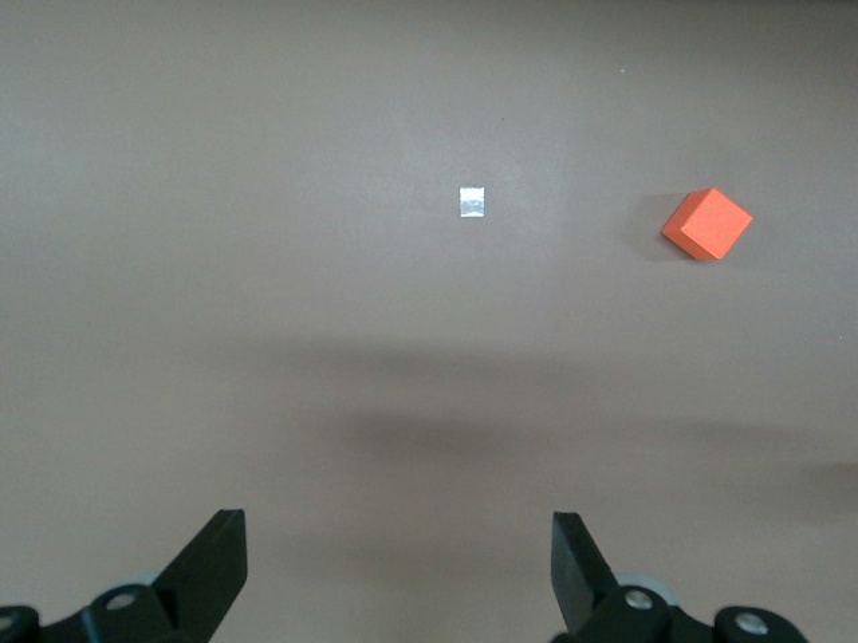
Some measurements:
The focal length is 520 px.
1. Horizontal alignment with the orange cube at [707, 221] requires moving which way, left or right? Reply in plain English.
For alignment with the orange cube at [707, 221], the direction of travel is right.
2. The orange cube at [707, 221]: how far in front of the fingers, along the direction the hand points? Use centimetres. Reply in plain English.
Depth-wise, along the approach, the orange cube at [707, 221] lies in front of the fingers by 32.8 cm.
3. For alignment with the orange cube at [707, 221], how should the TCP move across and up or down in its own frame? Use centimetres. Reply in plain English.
Aligning the claw with the orange cube at [707, 221] in the end effector's frame takes 26.4 cm right and 13.2 cm up.
